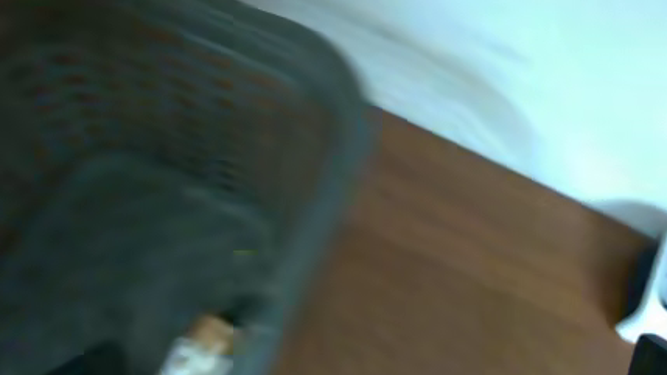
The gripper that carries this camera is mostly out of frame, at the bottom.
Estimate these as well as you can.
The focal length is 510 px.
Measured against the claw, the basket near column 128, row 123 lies left.
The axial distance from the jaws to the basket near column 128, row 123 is 37 cm.
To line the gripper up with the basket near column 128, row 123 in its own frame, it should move 24 cm left and 8 cm down.
